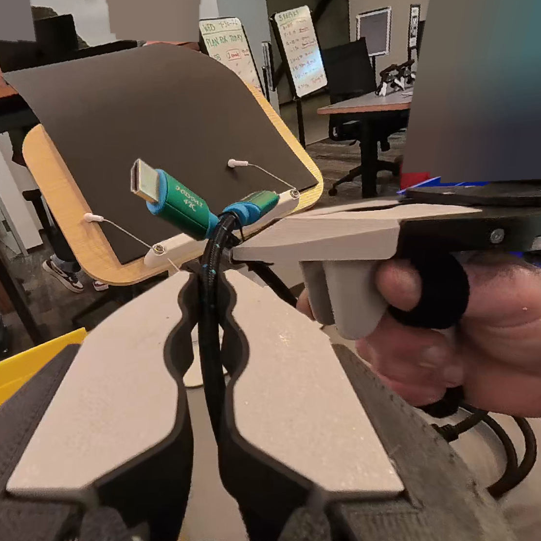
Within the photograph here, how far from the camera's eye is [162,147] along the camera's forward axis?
494 mm

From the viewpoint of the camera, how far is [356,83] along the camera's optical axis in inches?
126.49

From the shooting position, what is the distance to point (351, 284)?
179mm

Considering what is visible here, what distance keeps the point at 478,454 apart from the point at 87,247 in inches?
16.45

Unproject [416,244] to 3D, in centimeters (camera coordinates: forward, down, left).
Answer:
(16.7, -0.9, -5.5)

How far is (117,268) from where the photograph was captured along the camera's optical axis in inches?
15.82

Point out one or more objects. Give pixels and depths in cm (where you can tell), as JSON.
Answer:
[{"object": "coiled black braided cable", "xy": [211, 336]}, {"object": "black mat", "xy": [171, 124], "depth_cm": 51.9}]

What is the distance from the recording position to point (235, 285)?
11.6cm

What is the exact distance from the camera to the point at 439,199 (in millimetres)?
211

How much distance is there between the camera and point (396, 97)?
2612mm

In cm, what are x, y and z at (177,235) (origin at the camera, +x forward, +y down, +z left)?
(42.4, -3.7, 10.6)

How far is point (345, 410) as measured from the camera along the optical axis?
7.8 centimetres

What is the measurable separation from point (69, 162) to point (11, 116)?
1233mm
